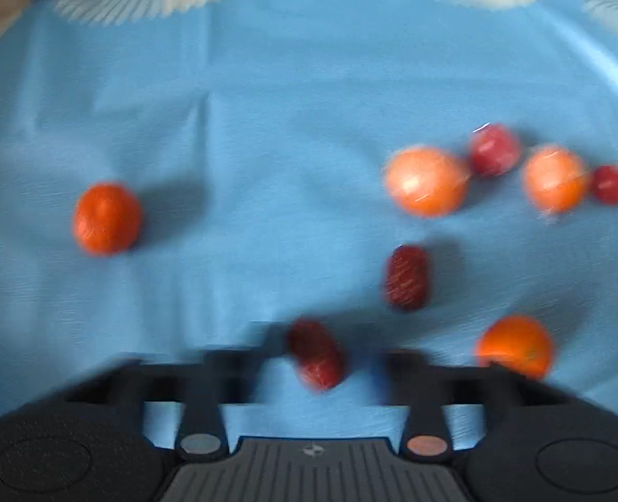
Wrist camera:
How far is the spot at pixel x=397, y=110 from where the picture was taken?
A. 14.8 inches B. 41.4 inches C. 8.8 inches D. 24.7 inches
C

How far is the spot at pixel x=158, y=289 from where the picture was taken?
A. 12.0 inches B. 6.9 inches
B

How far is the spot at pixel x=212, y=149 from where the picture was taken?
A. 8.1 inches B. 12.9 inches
A

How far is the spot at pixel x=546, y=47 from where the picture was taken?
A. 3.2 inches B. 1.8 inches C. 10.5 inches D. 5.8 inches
C

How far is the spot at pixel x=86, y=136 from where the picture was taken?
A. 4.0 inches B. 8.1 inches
B

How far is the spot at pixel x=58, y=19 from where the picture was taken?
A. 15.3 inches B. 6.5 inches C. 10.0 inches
C

